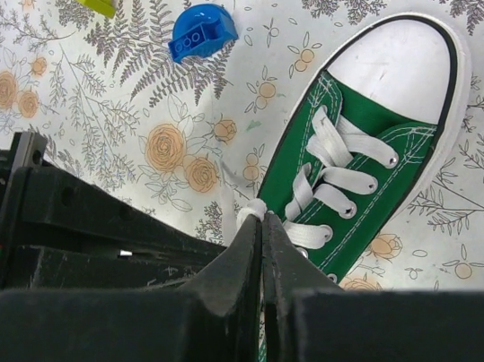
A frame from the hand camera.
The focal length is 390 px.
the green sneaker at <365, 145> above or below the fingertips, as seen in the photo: Above
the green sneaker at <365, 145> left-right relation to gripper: Right
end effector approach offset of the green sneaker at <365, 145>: 2.3 inches
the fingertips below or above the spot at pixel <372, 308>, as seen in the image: Above
